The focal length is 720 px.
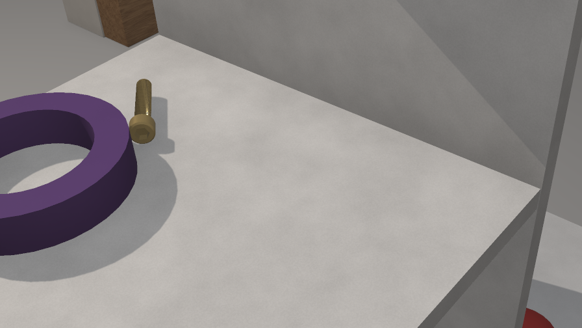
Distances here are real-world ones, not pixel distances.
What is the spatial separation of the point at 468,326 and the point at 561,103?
18.2 centimetres

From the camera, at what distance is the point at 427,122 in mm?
402

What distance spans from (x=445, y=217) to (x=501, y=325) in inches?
4.87

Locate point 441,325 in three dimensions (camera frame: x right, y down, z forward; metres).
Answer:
(0.101, 0.108, 0.485)

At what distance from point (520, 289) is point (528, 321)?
0.146m

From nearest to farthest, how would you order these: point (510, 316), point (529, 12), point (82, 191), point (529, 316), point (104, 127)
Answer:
point (529, 12), point (82, 191), point (104, 127), point (510, 316), point (529, 316)

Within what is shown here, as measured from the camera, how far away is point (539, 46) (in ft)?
1.090

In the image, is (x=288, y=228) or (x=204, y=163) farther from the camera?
(x=204, y=163)

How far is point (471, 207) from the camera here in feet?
1.195

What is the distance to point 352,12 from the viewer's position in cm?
39.8

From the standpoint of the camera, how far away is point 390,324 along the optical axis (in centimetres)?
30.9

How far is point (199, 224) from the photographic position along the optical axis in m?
0.366

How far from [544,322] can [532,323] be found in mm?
12

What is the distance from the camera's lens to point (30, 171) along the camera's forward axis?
1.348 feet

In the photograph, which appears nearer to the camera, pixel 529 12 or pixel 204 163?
pixel 529 12

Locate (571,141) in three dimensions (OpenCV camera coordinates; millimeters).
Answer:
(917, -73, 2359)

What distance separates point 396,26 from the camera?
15.05 inches

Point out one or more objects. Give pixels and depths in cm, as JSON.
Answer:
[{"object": "bolt", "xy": [143, 114], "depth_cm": 42.3}]
